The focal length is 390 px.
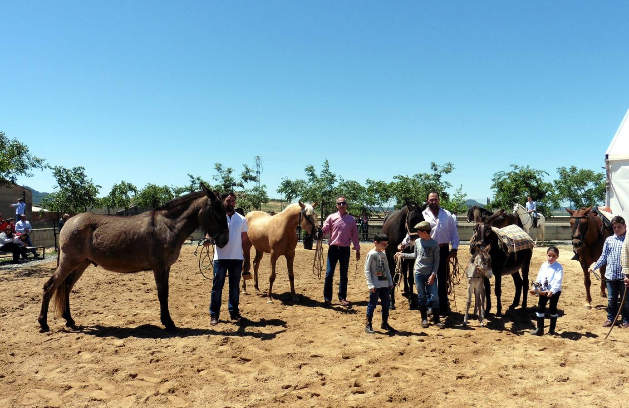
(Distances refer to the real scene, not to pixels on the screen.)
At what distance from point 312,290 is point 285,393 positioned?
5.04 m

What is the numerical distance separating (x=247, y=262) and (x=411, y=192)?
21678 millimetres

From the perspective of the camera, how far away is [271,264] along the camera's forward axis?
25.6ft

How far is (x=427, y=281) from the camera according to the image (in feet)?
18.9

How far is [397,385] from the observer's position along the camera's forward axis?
3908 mm

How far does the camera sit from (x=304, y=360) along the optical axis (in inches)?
181

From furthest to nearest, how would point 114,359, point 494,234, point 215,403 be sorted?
point 494,234 → point 114,359 → point 215,403

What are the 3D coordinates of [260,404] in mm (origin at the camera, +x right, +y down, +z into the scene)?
(-497, 1842, 3551)

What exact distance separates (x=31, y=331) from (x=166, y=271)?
2.14 metres

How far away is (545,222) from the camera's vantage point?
2647 cm

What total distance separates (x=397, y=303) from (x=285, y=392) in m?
4.22

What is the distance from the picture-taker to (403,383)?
396 cm

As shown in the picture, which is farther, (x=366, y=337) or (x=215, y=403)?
(x=366, y=337)

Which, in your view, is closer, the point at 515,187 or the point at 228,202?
the point at 228,202

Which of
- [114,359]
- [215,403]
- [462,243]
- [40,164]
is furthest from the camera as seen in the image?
[40,164]

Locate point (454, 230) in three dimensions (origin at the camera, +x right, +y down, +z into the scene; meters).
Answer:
(2.30, 0.43, 6.34)

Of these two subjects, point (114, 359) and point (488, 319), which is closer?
point (114, 359)

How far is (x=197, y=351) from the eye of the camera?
4.91 meters

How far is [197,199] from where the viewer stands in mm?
6164

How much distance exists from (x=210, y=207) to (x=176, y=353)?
2.14 metres

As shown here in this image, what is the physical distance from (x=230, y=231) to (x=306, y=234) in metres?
12.3

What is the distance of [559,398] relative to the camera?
11.8 ft

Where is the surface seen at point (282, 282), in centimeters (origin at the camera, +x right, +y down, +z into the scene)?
(-80, 199, 977)
